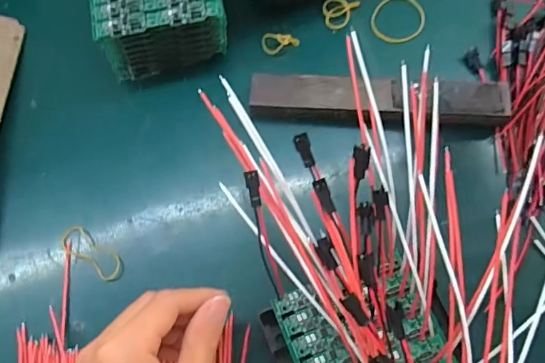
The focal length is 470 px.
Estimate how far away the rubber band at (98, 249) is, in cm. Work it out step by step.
Edges: (64, 233), (121, 275)
True size ≈ 5.2 cm
Size in the image = √((121 - 64)² + (275 - 233)²) = 71 px
Depth = focal length · true size / size in the image = 470 · 5.2 / 71 = 34.4 cm
